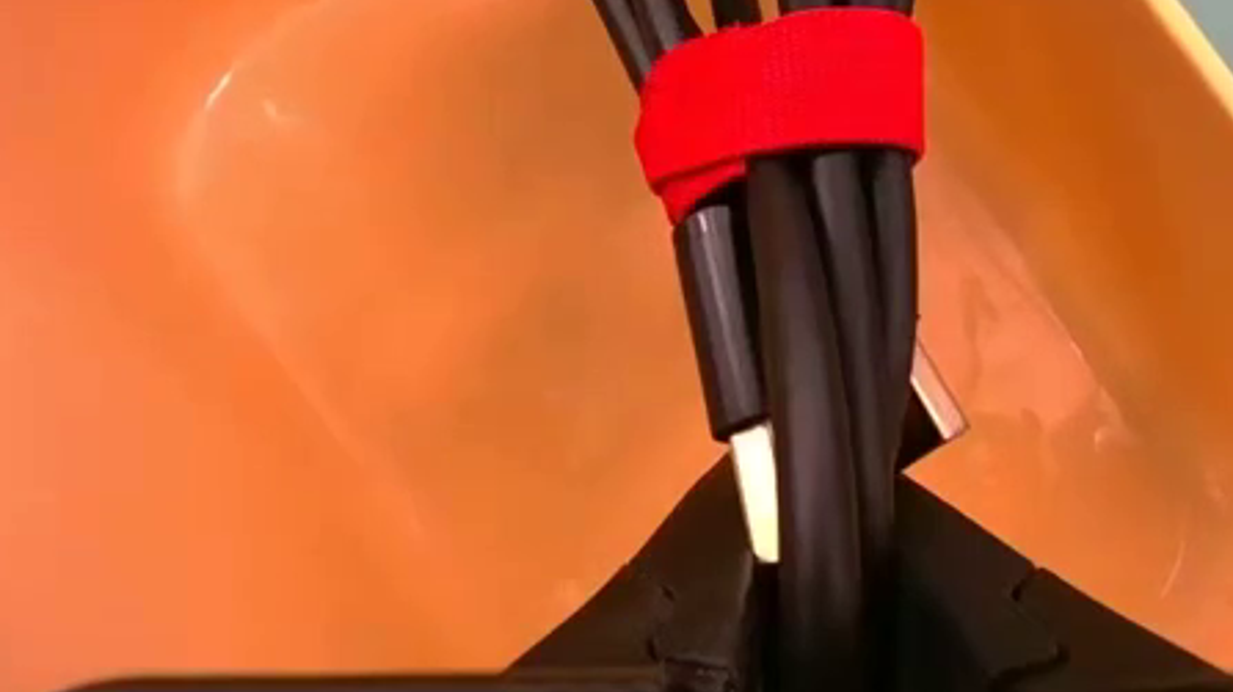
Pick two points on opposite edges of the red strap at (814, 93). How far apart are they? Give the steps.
True size ≈ 2.8 cm
Edge pixels: (634, 141), (922, 65)
Size in the image = √((922 - 634)² + (141 - 65)²) = 298 px
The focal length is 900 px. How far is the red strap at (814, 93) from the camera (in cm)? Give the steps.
Distance = focal length × true size / size in the image = 900 × 2.8 / 298 = 8.5 cm
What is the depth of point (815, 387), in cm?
7.6
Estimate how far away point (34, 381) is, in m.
0.107
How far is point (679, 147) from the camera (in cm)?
8.2
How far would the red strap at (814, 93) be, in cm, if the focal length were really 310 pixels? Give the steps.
Distance = focal length × true size / size in the image = 310 × 2.8 / 298 = 2.9 cm
